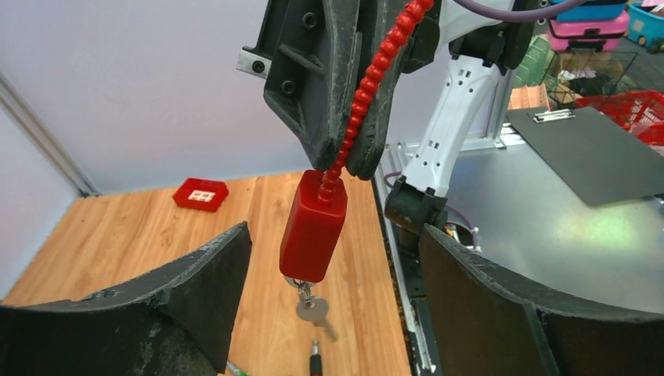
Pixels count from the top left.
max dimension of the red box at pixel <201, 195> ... 11cm.
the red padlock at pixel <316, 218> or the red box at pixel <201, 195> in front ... The red padlock.
